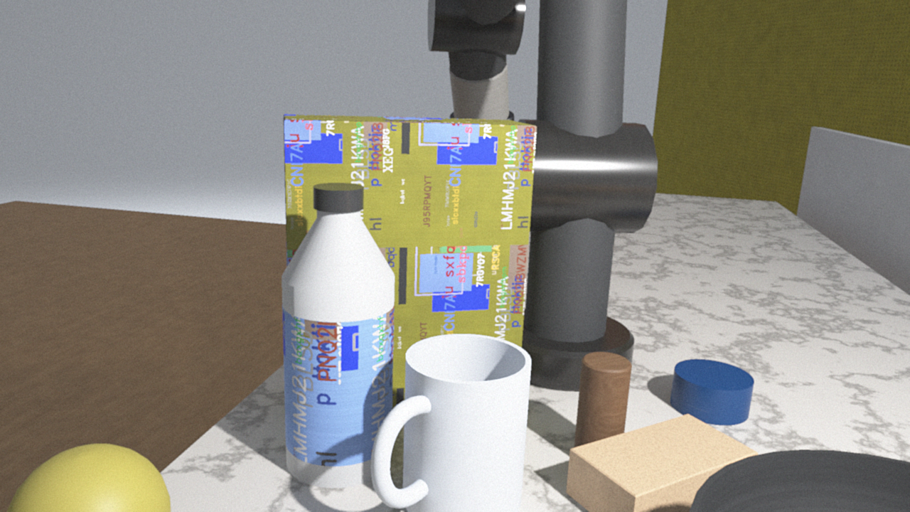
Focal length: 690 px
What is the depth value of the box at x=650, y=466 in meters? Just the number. 0.405
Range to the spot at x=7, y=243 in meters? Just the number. 4.281
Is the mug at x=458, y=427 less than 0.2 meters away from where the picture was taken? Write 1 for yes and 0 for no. 0
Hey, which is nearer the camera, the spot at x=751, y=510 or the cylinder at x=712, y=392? spot at x=751, y=510
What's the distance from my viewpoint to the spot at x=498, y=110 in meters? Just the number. 0.881
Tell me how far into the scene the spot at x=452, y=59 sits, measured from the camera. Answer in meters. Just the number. 0.835
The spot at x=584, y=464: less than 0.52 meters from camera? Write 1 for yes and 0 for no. 1
